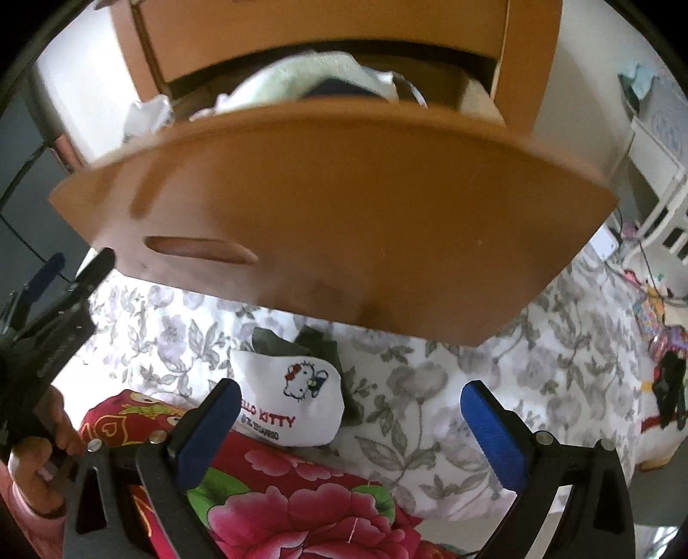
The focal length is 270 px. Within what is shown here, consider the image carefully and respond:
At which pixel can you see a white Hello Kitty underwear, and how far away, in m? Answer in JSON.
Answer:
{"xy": [297, 400], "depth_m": 0.211}

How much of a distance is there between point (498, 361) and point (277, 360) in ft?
0.833

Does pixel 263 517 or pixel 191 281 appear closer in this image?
pixel 263 517

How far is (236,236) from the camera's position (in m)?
0.118

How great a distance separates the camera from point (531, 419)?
0.243 meters

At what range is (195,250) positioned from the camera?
0.463 ft

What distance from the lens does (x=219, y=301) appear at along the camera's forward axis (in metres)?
0.342

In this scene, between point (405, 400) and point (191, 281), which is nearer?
point (191, 281)

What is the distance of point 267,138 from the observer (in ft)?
0.218

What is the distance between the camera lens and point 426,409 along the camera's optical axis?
0.266 m

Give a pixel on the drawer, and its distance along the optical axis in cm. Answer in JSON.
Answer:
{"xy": [336, 215], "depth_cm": 9.3}

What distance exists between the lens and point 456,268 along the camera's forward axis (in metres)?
0.102

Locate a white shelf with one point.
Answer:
[658, 207]

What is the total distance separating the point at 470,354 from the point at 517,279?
0.218m

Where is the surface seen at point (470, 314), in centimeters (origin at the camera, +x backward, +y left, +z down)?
(-13.3, -6.6, 0.6)

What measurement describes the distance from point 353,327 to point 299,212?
0.230 meters

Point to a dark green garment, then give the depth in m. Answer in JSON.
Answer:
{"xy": [275, 340], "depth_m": 0.252}

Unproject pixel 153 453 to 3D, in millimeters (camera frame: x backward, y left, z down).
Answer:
(-55, 60, 46)

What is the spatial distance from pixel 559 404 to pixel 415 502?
22.2cm

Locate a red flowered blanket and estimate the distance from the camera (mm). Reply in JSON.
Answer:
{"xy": [301, 495], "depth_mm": 136}

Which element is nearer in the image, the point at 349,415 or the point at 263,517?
the point at 263,517

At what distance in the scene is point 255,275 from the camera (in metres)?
0.151
